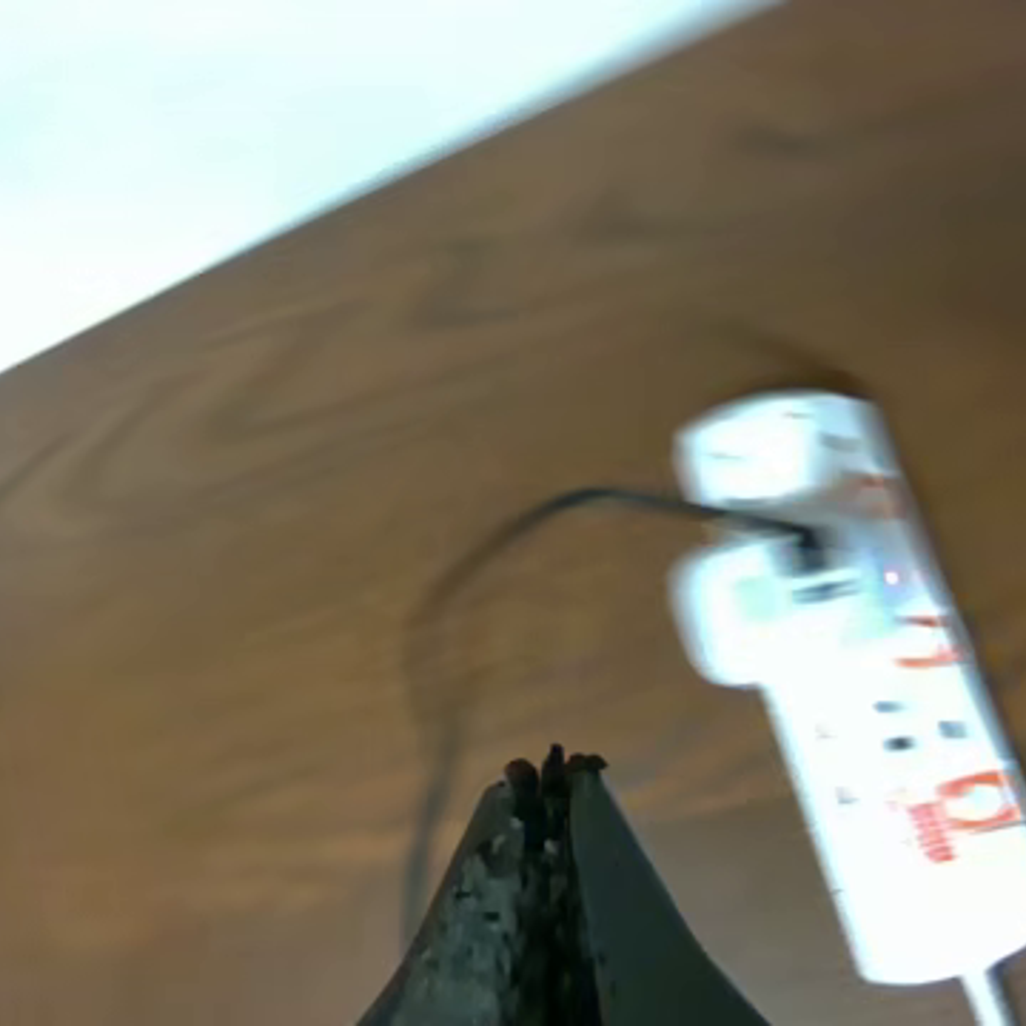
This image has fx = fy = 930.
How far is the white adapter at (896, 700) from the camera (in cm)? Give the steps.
Physical size ≈ 7.3 cm
Endpoints: (781, 746), (975, 670)
Size in pixels = sqrt((975 - 781)^2 + (746 - 670)^2) = 208 px
Distance from the camera = focal length * physical size / size in pixels = 930 * 7.3 / 208 = 32.6 cm
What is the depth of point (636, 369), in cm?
42.9
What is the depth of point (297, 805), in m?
0.435
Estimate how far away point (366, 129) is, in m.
0.483
